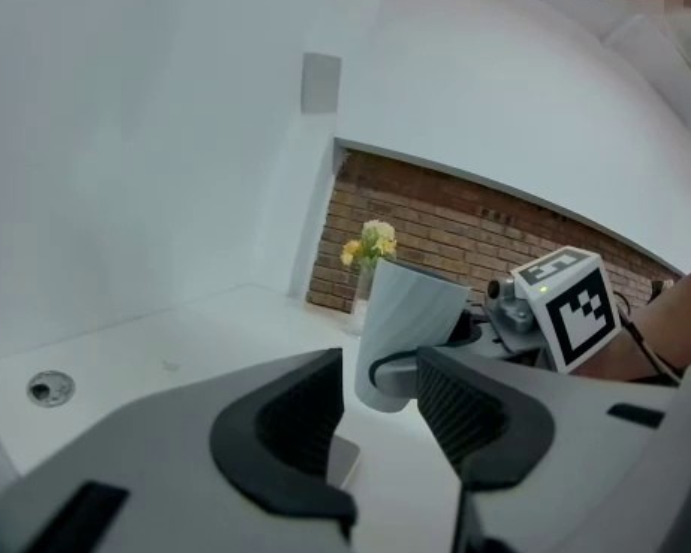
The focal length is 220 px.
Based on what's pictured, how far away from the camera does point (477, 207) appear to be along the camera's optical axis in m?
0.905

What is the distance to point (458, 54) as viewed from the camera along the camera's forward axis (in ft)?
2.188

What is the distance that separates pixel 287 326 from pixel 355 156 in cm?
78.6

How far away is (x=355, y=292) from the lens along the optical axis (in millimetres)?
1022

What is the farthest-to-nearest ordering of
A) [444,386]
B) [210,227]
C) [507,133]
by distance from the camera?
1. [507,133]
2. [210,227]
3. [444,386]

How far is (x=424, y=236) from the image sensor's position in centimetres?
95.6

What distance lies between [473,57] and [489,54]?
0.112 m

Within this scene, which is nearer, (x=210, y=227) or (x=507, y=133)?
(x=210, y=227)

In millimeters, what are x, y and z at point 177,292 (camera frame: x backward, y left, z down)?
(-505, 410, 47)

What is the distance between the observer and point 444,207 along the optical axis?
0.927 m

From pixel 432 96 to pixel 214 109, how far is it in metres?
0.833

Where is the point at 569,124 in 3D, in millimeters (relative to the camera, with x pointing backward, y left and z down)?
(-638, -1108, -746)

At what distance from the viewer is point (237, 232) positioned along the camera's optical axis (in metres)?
0.691

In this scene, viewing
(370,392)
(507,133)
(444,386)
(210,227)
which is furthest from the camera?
(507,133)

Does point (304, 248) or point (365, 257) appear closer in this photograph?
point (365, 257)

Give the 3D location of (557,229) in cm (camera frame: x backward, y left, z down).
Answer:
(-85.7, -110.3, -22.0)

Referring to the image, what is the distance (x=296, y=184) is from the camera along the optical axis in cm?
79.4

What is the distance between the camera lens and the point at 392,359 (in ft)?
0.487

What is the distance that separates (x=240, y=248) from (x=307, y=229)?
0.856 feet

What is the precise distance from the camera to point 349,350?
564 mm

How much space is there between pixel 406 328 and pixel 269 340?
436mm

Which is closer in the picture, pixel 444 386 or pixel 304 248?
pixel 444 386

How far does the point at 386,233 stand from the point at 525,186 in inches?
28.55
